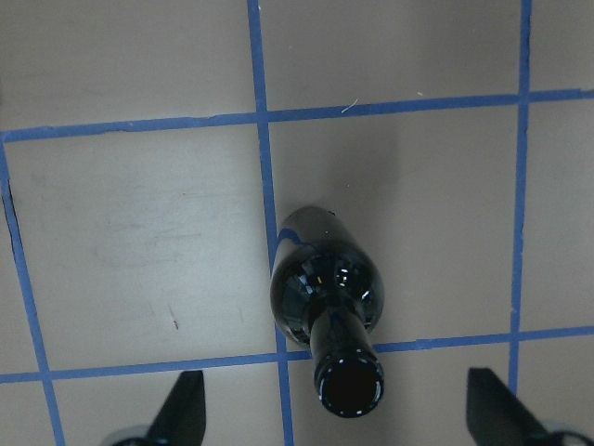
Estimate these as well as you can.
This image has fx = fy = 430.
pixel 75,191 range from camera ... 15.5 inches
lens-to-pixel 362,23 distance ... 14.7 inches
pixel 303,420 depth ... 17.8 inches
spatial distance pixel 392,134 to pixel 408,124 ... 0.7 inches
closer to camera (pixel 392,134 vs pixel 564,422) ... pixel 392,134
